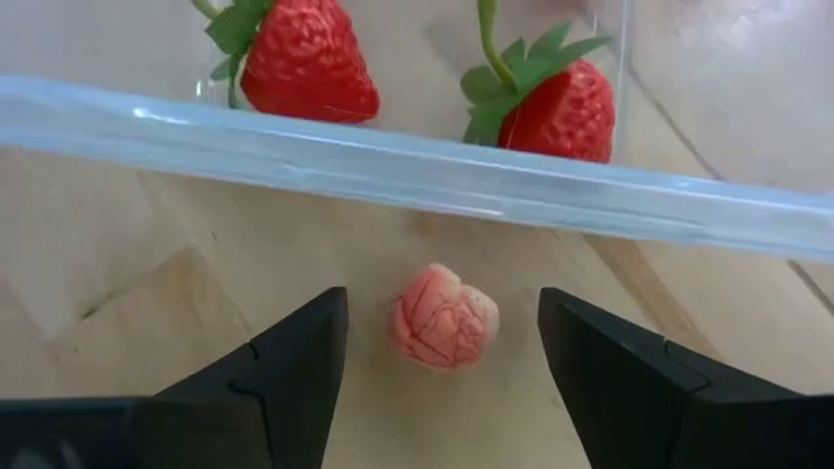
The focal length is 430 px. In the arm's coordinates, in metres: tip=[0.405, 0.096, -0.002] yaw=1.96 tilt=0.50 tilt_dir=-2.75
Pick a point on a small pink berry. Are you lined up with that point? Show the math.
Small pink berry: pixel (443, 331)
Going straight down, the gripper lands at: (457, 306)
Error right in the image ≈ -0.004 m
Error up in the image ≈ -0.005 m
Image right, in the arm's axes = (cos(yaw), sin(yaw)) = (cos(1.96), sin(1.96)) = (-0.379, 0.925)
Image up, in the arm's axes = (-sin(yaw), cos(yaw)) = (-0.925, -0.379)
Move = error right · image right + error up · image up = -0.004 · (-0.379, 0.925) + (-0.005) · (-0.925, -0.379) = (0.006, -0.002) m
Goal = tip + move = (0.405, 0.096) + (0.006, -0.002) = (0.411, 0.094) m
Length of the move = √(0.006² + (-0.002)²) = 0.006 m
Lined up (within 0.02 m)? 0.006 < 0.02, so yes
